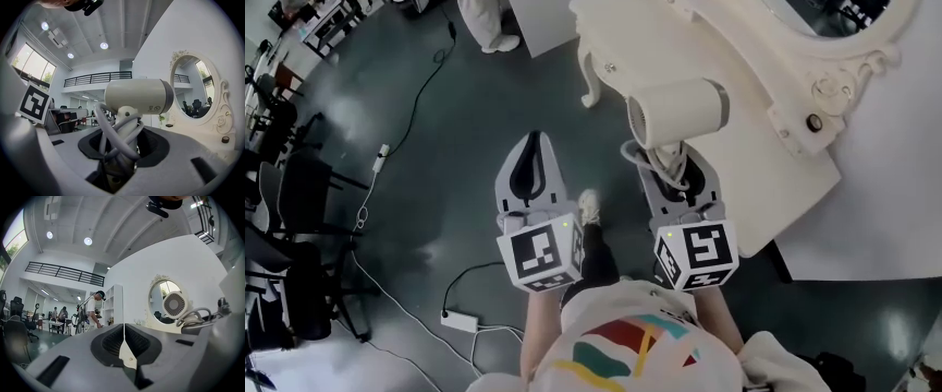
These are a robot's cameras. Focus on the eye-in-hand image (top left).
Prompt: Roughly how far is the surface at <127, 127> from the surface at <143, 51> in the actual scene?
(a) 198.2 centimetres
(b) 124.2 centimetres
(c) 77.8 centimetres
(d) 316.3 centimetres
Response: a

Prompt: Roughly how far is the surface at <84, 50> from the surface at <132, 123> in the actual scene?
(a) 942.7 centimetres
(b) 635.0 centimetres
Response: b

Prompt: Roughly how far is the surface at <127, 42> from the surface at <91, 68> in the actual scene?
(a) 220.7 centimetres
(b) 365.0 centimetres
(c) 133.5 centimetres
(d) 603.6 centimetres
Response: b

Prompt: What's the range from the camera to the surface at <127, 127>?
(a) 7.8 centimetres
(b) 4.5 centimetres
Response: a

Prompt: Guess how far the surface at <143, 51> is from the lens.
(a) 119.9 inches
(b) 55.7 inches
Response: b

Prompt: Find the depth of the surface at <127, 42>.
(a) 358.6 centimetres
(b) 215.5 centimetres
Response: a

